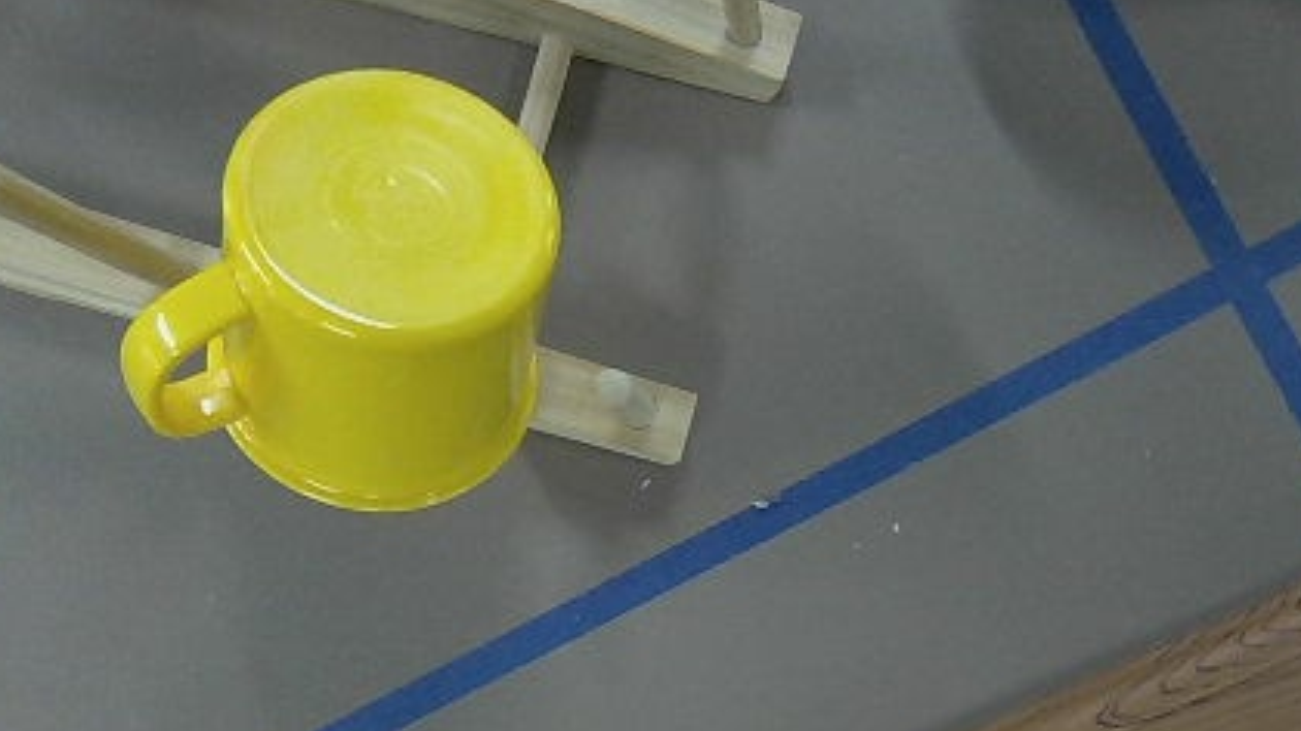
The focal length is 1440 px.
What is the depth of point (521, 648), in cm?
38.4
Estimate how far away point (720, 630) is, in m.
0.379
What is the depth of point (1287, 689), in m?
0.353
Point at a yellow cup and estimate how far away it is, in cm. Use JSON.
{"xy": [367, 320], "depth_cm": 27.3}
